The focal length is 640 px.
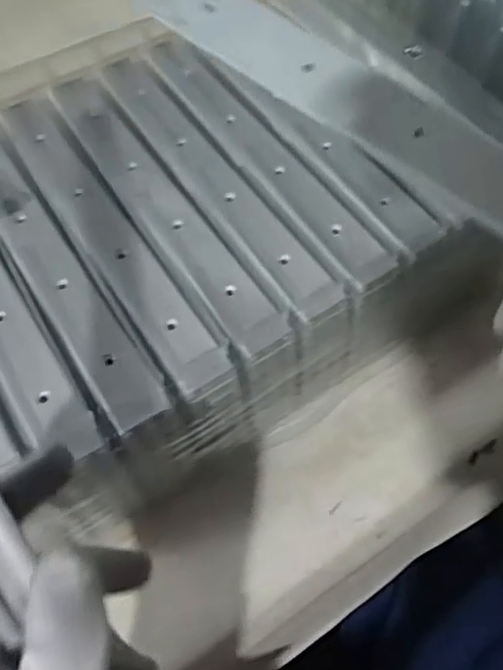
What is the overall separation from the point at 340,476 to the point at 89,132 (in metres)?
0.285

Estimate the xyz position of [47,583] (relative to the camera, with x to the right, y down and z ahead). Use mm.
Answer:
(-63, 77, 201)

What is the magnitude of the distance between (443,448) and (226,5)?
298 millimetres

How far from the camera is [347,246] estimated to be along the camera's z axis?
0.380m

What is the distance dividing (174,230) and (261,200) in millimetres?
59

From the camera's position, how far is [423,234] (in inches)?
14.80

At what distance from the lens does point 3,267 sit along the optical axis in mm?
377

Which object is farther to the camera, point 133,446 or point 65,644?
point 133,446

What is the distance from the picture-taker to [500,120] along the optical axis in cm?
41.0

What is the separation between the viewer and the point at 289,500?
0.416 metres

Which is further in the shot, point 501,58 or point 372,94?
point 501,58

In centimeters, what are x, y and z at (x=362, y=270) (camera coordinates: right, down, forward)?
(6.5, -3.8, 37.1)

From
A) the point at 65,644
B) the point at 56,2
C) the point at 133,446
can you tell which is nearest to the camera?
the point at 65,644

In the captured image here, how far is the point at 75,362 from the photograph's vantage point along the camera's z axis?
0.346 meters

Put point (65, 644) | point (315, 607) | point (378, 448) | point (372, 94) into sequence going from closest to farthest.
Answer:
point (65, 644) → point (372, 94) → point (378, 448) → point (315, 607)

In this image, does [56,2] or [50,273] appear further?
[56,2]

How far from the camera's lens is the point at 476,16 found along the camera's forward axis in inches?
17.51

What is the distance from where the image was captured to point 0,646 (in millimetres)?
204

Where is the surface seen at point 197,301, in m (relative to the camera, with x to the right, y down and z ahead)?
(-0.031, -0.019, 0.365)

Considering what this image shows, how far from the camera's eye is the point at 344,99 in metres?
0.288

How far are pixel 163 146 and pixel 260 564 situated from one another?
275 mm

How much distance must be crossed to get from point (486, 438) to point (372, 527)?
101mm

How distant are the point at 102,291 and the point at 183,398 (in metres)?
0.082
